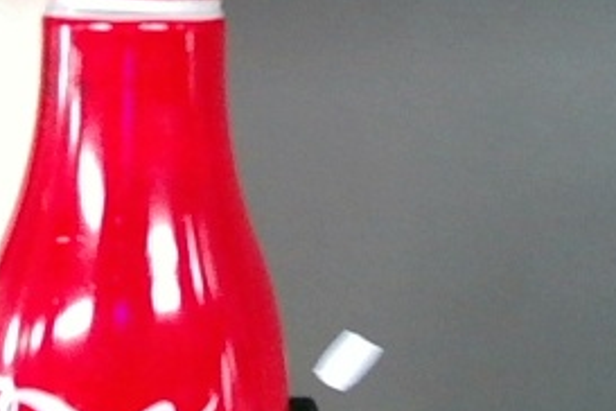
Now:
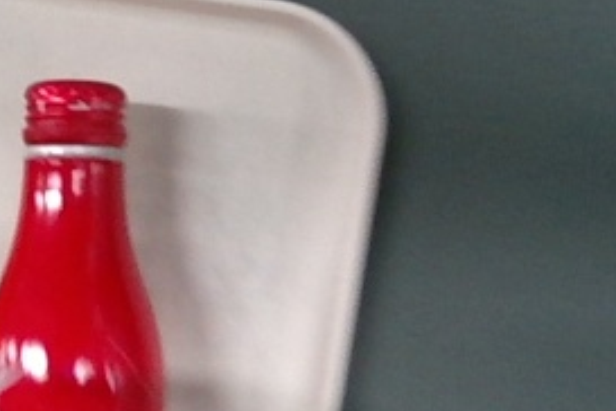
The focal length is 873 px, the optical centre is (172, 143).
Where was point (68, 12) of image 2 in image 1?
out of view
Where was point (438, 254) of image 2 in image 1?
out of view
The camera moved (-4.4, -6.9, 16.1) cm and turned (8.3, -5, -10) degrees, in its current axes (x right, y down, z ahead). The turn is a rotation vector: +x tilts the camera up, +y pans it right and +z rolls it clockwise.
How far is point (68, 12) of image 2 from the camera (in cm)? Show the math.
Same point in image 1: out of view, so can't triangulate
Depth ≈ 28.6 cm
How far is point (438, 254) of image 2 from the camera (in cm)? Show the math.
Same point in image 1: out of view, so can't triangulate
Depth ≈ 27.0 cm
